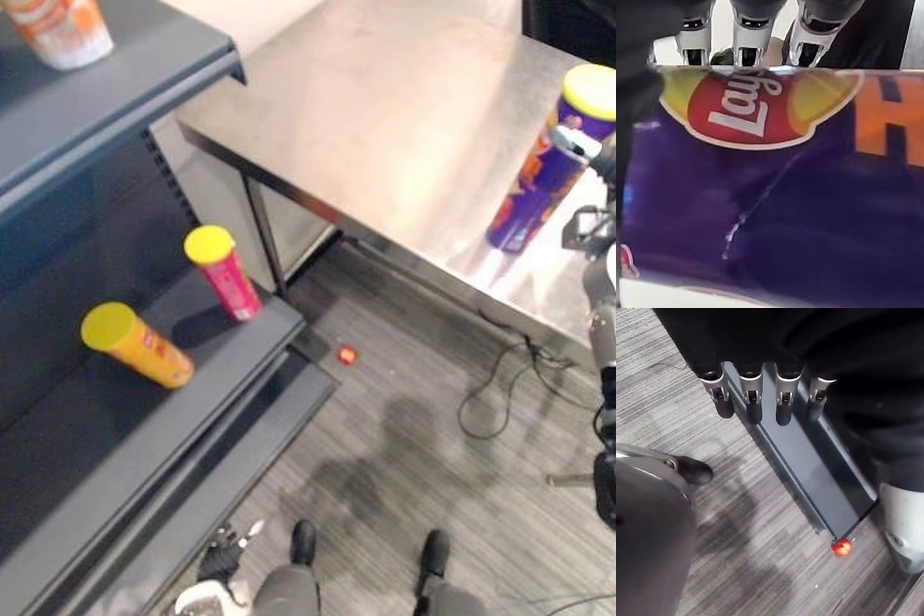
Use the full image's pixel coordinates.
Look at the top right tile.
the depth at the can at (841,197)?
7.7 cm
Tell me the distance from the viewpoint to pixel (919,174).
7.9 cm
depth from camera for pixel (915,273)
7.7 cm
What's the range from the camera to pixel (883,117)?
8.7 cm
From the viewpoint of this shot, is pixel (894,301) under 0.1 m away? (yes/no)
yes
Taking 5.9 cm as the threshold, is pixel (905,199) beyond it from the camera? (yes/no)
yes
